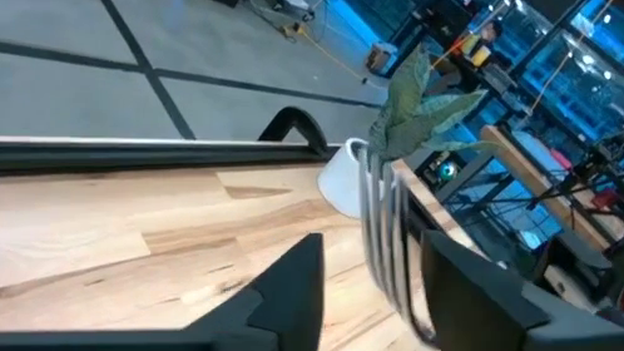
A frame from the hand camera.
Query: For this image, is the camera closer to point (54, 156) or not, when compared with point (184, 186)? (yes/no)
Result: Yes.
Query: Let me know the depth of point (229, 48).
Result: 2.92m.
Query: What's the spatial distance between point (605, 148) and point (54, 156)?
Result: 1.85m.
